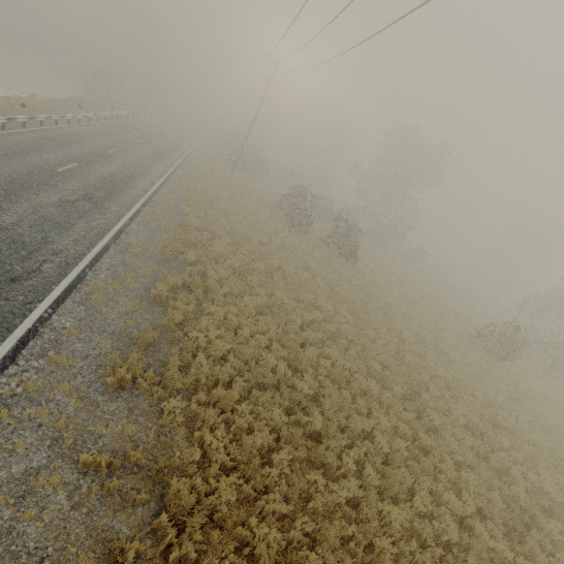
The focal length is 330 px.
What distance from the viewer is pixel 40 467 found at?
17.9ft

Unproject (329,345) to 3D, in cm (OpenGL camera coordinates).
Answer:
(192, -260, -1322)

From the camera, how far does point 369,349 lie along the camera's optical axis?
14501 millimetres

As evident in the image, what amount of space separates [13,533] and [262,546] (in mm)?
3633

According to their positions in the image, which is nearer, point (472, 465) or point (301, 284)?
point (472, 465)

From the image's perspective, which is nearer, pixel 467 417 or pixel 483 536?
pixel 483 536

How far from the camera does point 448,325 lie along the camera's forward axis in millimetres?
22040

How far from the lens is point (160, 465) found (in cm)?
586

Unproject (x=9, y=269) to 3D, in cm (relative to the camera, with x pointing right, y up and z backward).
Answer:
(-711, 31, -894)

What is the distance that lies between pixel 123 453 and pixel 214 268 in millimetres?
9468

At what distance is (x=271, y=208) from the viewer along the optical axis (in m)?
30.8

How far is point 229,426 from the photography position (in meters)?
7.99

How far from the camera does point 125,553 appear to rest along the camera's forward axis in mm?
4802

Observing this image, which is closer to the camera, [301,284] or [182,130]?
[301,284]

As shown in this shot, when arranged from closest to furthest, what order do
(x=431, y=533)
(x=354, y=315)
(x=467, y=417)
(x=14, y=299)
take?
(x=431, y=533), (x=14, y=299), (x=467, y=417), (x=354, y=315)

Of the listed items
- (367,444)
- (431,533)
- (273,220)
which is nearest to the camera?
(431,533)

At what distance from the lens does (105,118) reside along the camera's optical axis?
32.0 meters

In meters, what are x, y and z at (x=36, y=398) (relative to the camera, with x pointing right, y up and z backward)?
(-4.71, -2.25, -6.45)

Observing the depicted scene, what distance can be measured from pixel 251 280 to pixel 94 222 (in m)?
6.73

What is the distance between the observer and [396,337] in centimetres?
1701
